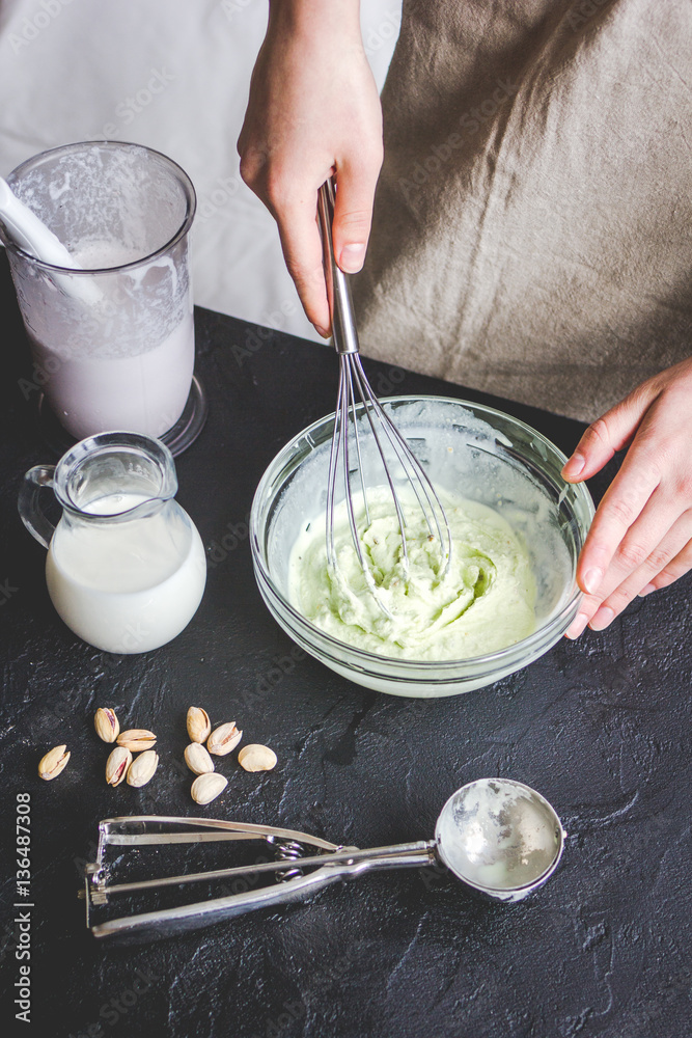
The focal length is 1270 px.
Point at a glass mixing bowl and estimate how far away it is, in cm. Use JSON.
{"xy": [462, 471], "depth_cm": 66.6}
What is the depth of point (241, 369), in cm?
72.6
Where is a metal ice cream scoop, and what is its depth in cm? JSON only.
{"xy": [466, 845], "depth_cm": 55.8}
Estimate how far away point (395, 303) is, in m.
0.74
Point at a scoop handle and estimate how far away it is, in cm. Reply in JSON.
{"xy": [261, 897], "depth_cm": 53.2}
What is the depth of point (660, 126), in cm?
60.5
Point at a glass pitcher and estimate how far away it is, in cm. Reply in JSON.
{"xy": [118, 542], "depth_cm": 59.9}
